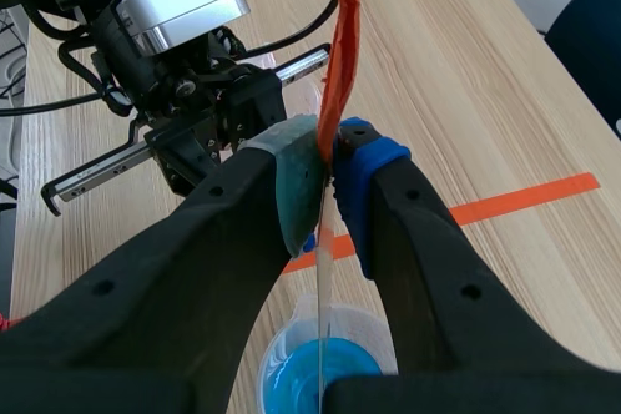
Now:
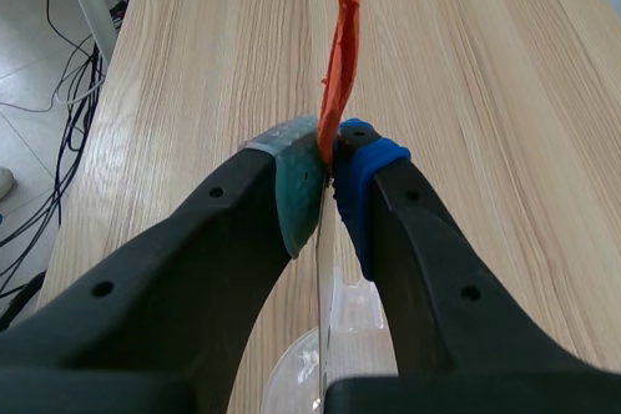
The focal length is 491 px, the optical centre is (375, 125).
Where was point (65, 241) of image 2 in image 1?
[33, 78]
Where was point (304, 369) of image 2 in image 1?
hidden
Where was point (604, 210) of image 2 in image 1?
[431, 27]
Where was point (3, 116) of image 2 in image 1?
out of view
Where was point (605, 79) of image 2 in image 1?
out of view
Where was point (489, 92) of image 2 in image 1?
out of view
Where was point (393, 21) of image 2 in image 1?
out of view
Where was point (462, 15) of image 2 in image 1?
out of view
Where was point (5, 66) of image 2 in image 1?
out of view
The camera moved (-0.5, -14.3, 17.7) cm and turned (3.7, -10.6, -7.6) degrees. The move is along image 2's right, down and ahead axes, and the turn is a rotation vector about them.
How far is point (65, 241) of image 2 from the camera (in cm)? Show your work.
In image 1: (33, 78)
Lens distortion: too large to triangulate
Depth by eye ≈ 37.3 cm
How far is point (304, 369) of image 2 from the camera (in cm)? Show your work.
In image 1: hidden, so can't triangulate
Depth by eye ≈ 33.0 cm
